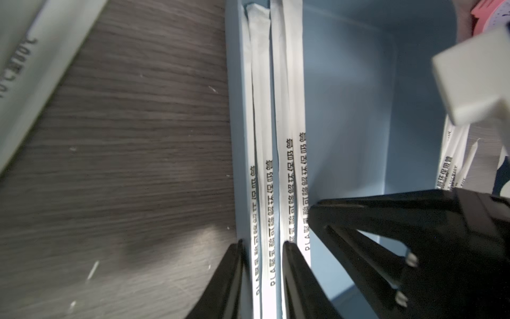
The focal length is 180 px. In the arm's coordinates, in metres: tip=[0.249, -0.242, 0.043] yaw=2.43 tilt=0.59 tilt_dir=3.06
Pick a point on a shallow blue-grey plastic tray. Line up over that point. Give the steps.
Shallow blue-grey plastic tray: at (372, 42)
Where the gripper would land: (250, 243)
Error right in the picture ≈ 0.116 m
Error up in the picture ≈ 0.128 m
Picture right, in the arm's axes = (cos(yaw), sin(yaw)) = (cos(2.43), sin(2.43)) = (-0.757, 0.653)
Picture up, in the arm's axes = (-sin(yaw), cos(yaw)) = (-0.653, -0.757)
Move = error right × picture right + error up × picture up = 0.116 × (-0.757, 0.653) + 0.128 × (-0.653, -0.757) = (-0.171, -0.021) m
Target = tip + move = (0.249, -0.242) + (-0.171, -0.021) = (0.078, -0.263) m
Distance to move = √((-0.171)² + (-0.021)²) = 0.172 m
Lined up already (within 0.02 m)? 0.172 ≥ 0.02, so no
